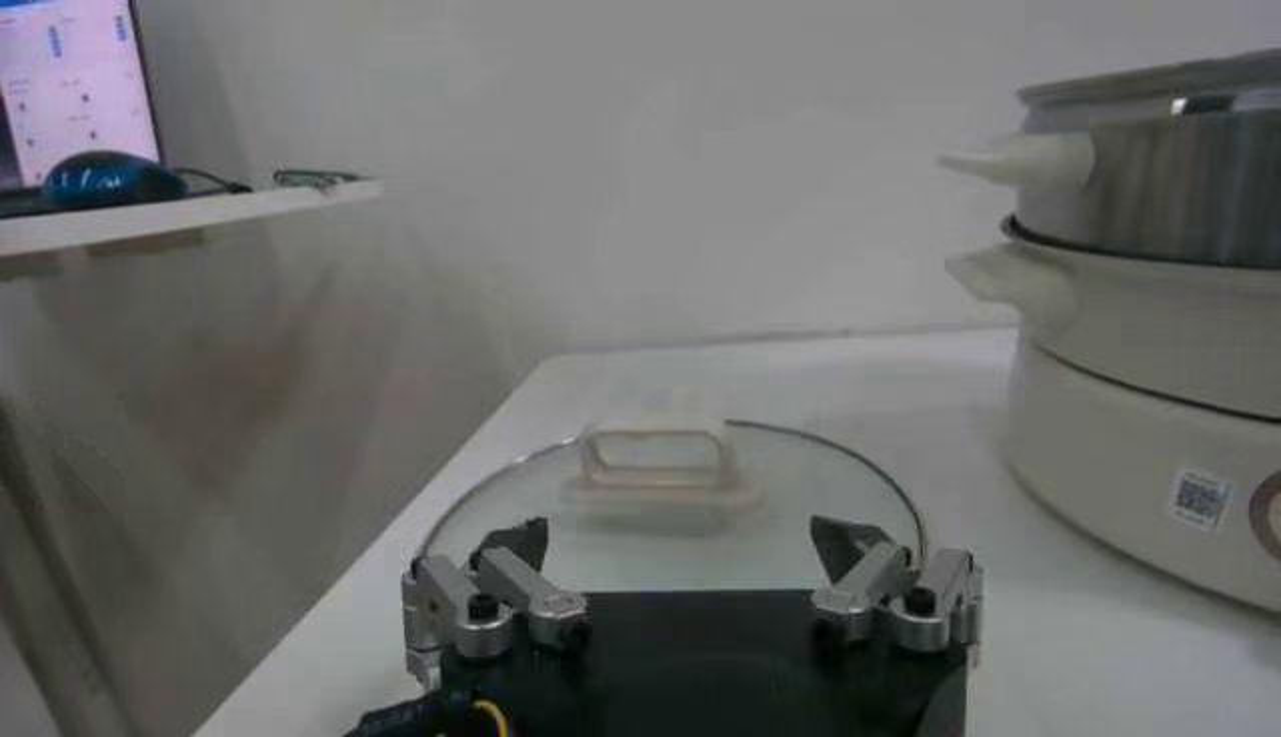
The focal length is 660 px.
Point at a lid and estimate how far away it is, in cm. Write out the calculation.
Pixel: (669, 521)
Endpoints: (450, 512), (908, 501)
Size in pixels = sqrt((908 - 450)**2 + (512 - 501)**2) = 458 px
True size ~ 28.7 cm
Depth = focal length * true size / size in pixels = 660 * 28.7 / 458 = 41.4 cm
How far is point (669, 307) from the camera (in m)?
0.71
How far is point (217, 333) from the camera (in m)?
0.81
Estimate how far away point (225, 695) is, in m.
1.03
